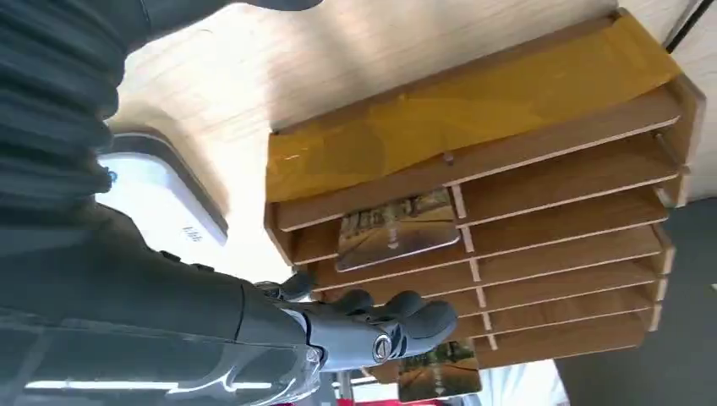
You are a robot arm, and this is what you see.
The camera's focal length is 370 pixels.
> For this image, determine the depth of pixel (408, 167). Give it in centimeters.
around 18.8 cm
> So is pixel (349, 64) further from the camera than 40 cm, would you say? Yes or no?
no
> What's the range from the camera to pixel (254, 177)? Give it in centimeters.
around 26.9 cm
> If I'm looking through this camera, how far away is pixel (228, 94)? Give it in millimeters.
around 204 mm
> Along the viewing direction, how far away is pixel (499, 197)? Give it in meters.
around 0.191 m
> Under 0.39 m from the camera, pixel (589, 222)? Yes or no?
yes
